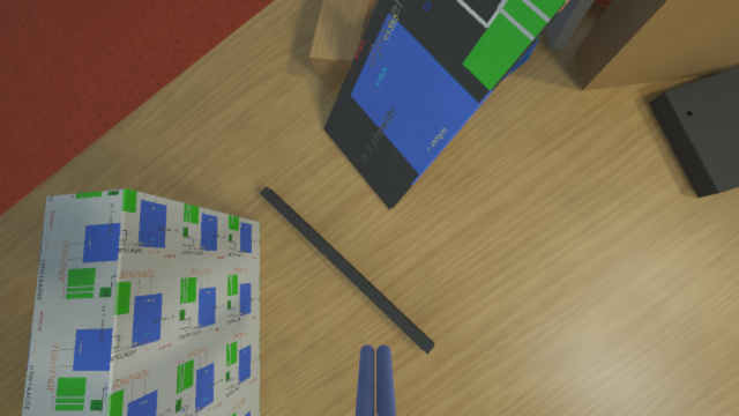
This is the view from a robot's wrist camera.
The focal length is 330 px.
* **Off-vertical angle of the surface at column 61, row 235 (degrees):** 90
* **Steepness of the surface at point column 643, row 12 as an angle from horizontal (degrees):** 90
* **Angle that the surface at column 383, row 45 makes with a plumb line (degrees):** 42
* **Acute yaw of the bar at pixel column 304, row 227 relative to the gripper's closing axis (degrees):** 42
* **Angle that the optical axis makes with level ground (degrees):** 77
